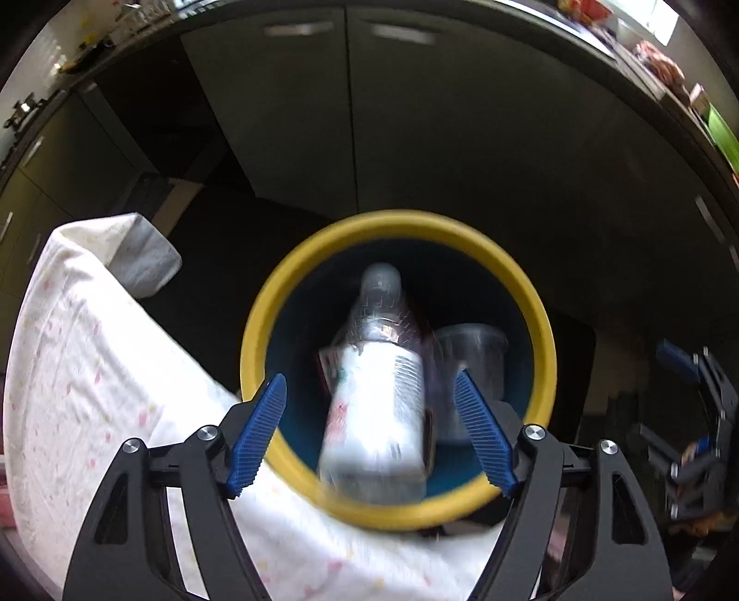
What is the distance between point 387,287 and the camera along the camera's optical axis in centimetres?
23.1

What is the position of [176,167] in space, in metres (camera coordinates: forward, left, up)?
(0.870, 0.778, 0.563)

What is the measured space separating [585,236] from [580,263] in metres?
0.110

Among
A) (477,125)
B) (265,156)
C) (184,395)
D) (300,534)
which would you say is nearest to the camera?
(300,534)

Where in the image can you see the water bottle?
(376, 398)

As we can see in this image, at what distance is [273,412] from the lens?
101 millimetres

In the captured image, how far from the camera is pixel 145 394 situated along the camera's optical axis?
132 millimetres

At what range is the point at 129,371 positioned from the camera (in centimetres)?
13.5

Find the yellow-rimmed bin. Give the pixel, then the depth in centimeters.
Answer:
(537, 324), 18.9 centimeters

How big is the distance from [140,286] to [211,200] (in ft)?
2.743

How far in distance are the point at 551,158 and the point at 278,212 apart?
2.812 ft

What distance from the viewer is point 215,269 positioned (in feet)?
2.921

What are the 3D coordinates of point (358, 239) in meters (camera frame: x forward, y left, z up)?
(0.216, 0.006, 0.050)

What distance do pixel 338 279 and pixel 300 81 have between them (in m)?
0.436

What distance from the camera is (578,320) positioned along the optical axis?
0.838 metres

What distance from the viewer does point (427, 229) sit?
0.212 m

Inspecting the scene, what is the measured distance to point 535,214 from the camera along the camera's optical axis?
1.599 feet

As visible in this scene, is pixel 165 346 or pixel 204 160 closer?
pixel 165 346

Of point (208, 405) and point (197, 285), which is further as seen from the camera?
point (197, 285)
